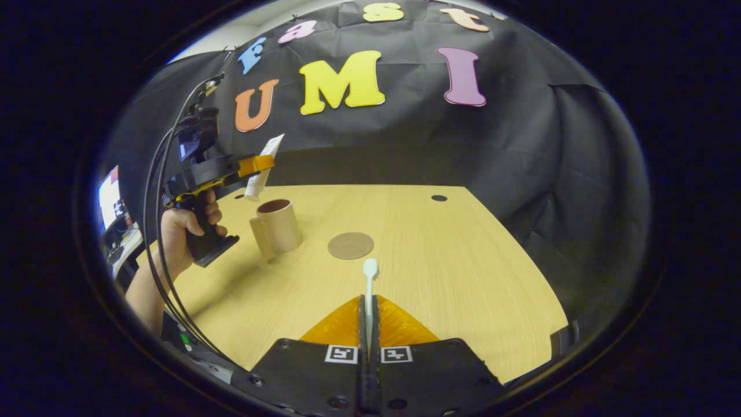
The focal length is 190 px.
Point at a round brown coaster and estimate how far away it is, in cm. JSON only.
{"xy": [350, 245], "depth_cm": 37.6}
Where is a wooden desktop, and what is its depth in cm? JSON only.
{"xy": [439, 271], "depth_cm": 28.9}
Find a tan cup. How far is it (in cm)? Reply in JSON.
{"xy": [279, 226], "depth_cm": 32.8}
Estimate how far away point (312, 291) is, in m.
0.263
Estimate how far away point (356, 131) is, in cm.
66.0
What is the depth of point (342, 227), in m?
0.445
